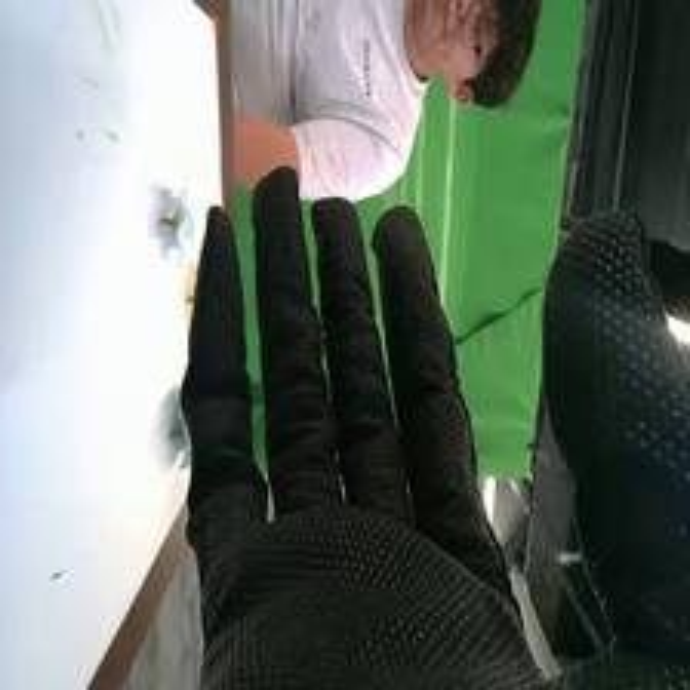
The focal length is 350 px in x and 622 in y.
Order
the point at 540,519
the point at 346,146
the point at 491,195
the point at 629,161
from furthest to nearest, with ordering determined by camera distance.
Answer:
the point at 540,519
the point at 629,161
the point at 491,195
the point at 346,146

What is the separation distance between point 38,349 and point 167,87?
186 millimetres

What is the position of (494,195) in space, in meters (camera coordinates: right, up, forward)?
(0.601, 0.342, 1.429)

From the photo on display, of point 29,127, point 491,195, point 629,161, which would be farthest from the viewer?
point 629,161

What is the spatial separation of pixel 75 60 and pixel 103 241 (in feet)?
0.218

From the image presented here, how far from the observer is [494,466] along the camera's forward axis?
1605 mm

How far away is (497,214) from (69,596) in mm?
1509

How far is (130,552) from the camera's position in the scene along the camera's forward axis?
0.284 m

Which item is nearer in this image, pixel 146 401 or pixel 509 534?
pixel 146 401

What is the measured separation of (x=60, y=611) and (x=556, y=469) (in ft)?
9.714

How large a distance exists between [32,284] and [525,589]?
11.306ft

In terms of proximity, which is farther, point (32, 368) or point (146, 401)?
point (146, 401)

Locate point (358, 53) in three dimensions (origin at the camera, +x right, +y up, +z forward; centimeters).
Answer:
(2.4, 37.0, 79.0)

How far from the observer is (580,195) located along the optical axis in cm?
246.5

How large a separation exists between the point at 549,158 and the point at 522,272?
0.887 ft

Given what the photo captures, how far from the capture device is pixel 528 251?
144.3cm

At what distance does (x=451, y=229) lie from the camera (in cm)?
150.7

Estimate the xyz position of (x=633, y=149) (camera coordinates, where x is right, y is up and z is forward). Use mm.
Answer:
(1705, 652, 2066)

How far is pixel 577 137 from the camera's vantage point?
249.7 cm

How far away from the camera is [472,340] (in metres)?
1.560

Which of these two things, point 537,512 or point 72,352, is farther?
point 537,512

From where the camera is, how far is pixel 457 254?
152.2cm

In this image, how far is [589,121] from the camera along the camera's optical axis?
2.386 metres
